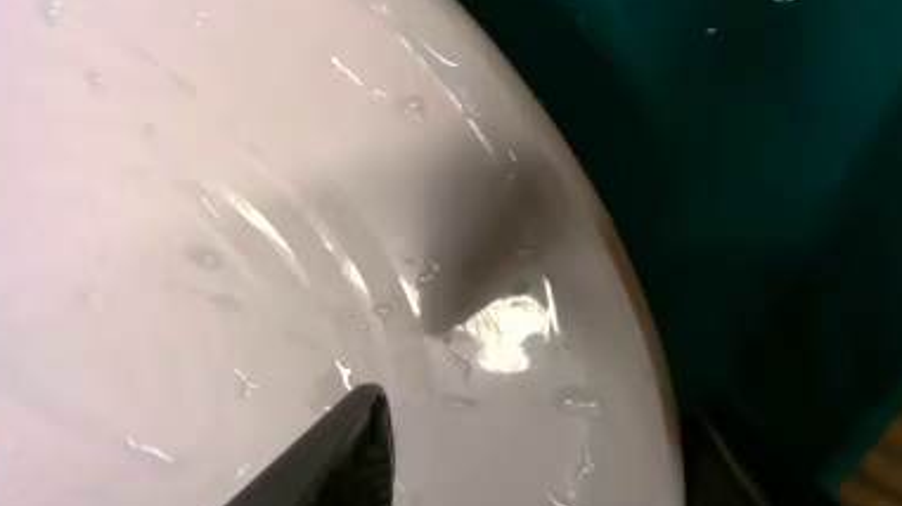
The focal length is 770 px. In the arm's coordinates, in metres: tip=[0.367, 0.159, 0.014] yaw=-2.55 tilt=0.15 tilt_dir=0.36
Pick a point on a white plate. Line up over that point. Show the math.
White plate: pixel (188, 143)
Spot straight below the gripper: (537, 391)
Gap right in the image ≈ -0.049 m
Gap up in the image ≈ 0.029 m
Image right, in the arm's axes = (cos(yaw), sin(yaw)) = (cos(-2.55), sin(-2.55)) = (-0.830, -0.558)
Image up, in the arm's axes = (-sin(yaw), cos(yaw)) = (0.558, -0.830)
Move = gap right × image right + gap up × image up = -0.049 × (-0.830, -0.558) + 0.029 × (0.558, -0.830) = (0.057, 0.003) m
New position = tip + move = (0.367, 0.159) + (0.057, 0.003) = (0.424, 0.162) m
Distance to move = √(0.057² + 0.003²) = 0.057 m
Lined up before the move (within 0.02 m)? 0.057 ≥ 0.02, so no
